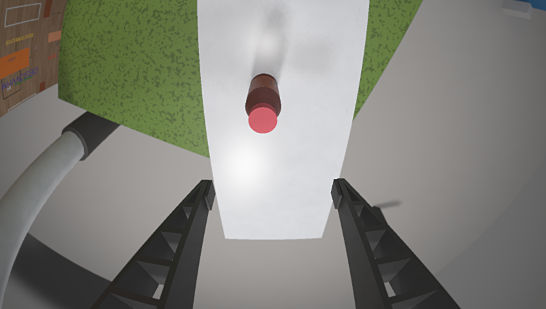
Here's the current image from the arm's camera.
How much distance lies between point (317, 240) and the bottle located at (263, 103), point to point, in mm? About 2059 mm apart.
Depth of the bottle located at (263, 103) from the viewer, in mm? About 225 mm from the camera.
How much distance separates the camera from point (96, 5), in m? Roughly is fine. I'd estimate 0.23 m.
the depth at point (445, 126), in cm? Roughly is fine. Estimated at 136 cm.
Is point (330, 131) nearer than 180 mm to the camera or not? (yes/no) No
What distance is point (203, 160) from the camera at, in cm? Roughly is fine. The depth is 147 cm.
